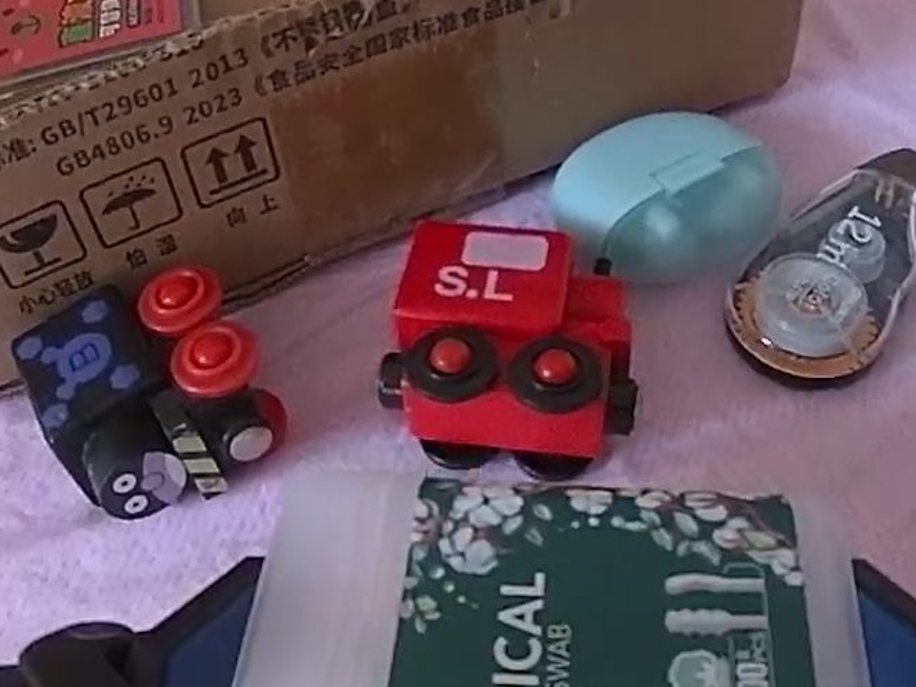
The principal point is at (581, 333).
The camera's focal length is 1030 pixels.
Q1. Camera-frame coordinates of the correction tape (x right, y down, z forward), in millimeters?
A1. [64, -11, 241]

Q2. how far is the pink card pack from the camera along each axis (x right, y down, z forward)? give three numbers in millimeters.
A2. [-149, -93, 278]

